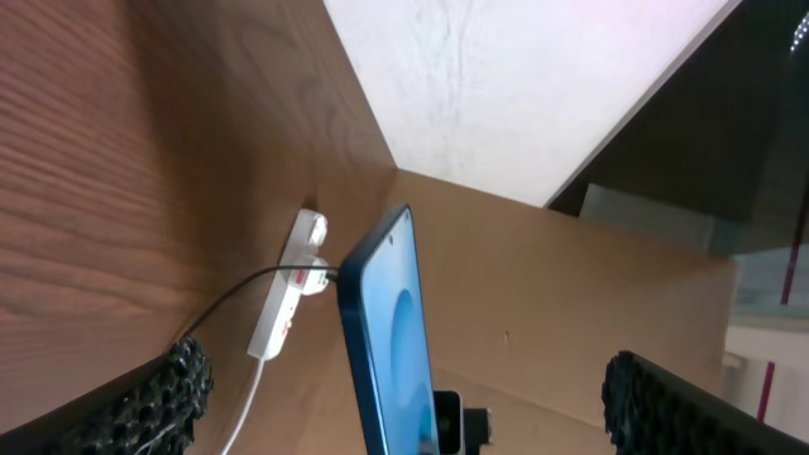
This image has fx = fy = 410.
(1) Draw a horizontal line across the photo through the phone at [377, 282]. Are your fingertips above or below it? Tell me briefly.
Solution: The fingertips appear below the phone at [377, 282] in the photo.
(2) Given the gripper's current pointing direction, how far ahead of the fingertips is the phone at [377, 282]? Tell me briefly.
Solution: The phone at [377, 282]: 1.7 inches.
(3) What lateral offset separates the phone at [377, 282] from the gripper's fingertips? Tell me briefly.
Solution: 0.4 inches to the left, roughly.
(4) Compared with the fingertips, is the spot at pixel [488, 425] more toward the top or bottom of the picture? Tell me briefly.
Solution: The spot at pixel [488, 425] is closer to the bottom edge than the fingertips.
